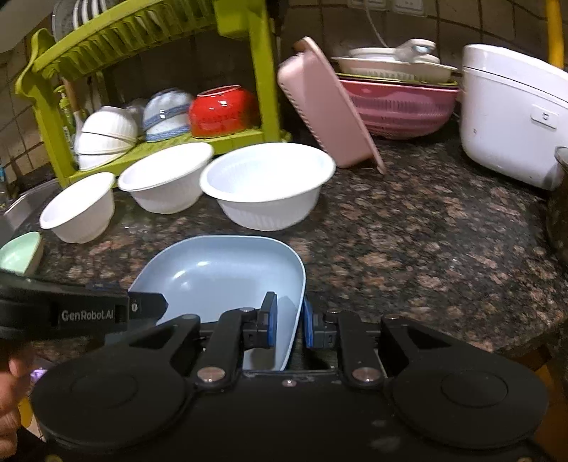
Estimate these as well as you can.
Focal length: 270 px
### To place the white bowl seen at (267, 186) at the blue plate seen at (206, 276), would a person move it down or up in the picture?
down

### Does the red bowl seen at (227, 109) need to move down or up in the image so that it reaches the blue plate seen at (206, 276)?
down

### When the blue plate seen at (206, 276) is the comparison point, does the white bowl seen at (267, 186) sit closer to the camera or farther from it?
farther

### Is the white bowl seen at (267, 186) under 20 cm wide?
yes

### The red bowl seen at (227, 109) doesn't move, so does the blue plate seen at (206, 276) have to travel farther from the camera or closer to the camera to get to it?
farther

